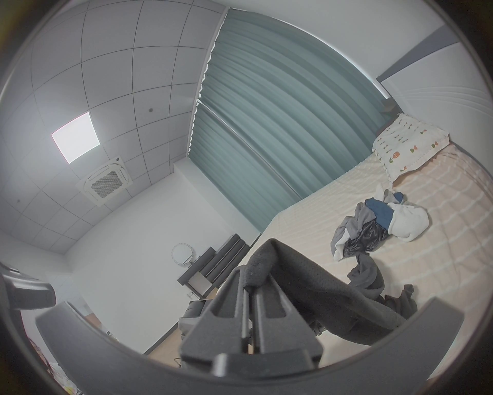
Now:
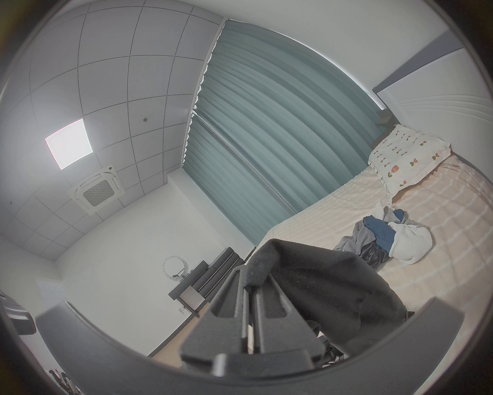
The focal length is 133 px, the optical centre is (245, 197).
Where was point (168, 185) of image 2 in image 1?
[175, 174]
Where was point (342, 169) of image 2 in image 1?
[346, 156]
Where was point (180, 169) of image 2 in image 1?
[186, 157]
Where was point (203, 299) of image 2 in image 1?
[211, 284]
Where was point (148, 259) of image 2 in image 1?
[156, 247]
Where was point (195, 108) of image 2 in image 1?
[199, 97]
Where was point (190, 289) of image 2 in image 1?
[198, 275]
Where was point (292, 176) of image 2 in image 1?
[297, 163]
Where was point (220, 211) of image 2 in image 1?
[226, 199]
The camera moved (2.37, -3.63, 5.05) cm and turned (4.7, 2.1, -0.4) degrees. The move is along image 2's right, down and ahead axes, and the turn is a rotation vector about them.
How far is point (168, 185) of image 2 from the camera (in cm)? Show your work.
Same point in image 1: (175, 174)
Lens distortion: too large to triangulate
Depth by eye: about 339.6 cm
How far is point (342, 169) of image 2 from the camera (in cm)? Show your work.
Same point in image 1: (346, 156)
Lens distortion: too large to triangulate
Depth by eye: about 134.8 cm
